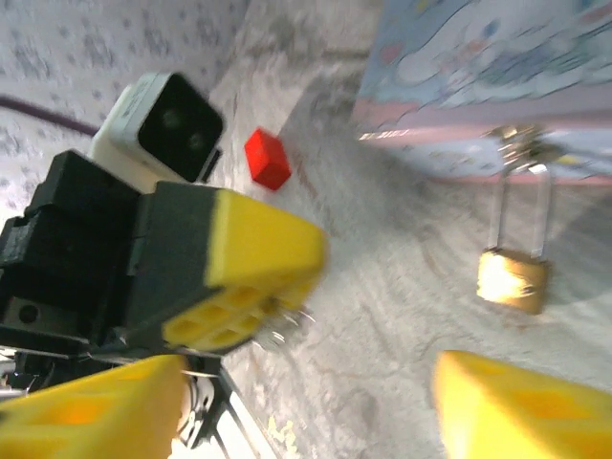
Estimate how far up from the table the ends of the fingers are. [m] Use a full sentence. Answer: The fingertips are 0.139 m off the table.
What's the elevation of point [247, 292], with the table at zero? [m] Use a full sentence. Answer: Measured up from the table, point [247, 292] is at 0.144 m.
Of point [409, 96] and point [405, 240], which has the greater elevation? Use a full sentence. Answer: Of point [409, 96] and point [405, 240], point [409, 96] is higher.
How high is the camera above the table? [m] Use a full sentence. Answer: The camera is 0.209 m above the table.
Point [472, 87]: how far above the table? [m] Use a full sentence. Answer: Relative to the table, the height of point [472, 87] is 0.075 m.
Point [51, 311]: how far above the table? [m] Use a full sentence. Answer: Point [51, 311] is 0.185 m above the table.
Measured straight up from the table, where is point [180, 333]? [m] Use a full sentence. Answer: Measured up from the table, point [180, 333] is at 0.155 m.
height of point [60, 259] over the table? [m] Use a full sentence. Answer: Point [60, 259] is 0.187 m above the table.
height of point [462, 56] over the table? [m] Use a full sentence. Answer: Measured up from the table, point [462, 56] is at 0.074 m.
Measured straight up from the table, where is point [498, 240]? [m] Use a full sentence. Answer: Measured up from the table, point [498, 240] is at 0.000 m.
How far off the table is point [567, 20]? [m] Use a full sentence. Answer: Point [567, 20] is 0.075 m above the table.
